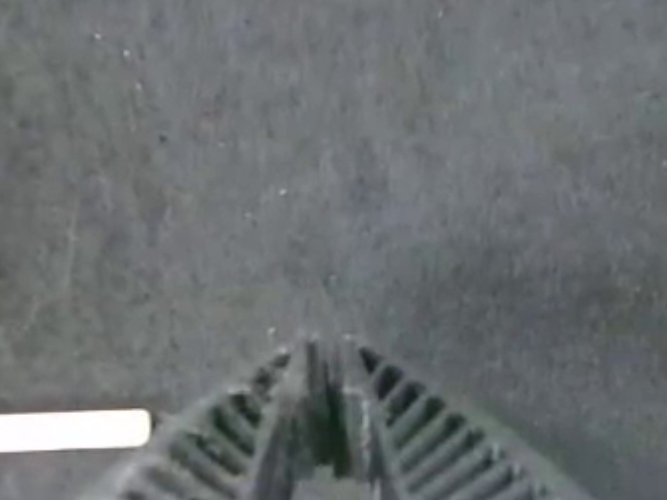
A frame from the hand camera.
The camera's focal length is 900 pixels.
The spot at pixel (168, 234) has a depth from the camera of 6.2 inches.
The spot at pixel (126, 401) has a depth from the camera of 6.1 inches.
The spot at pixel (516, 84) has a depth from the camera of 6.2 inches.
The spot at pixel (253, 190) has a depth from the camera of 6.2 inches.
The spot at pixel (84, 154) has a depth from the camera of 6.3 inches.
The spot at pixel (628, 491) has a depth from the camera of 5.8 inches.
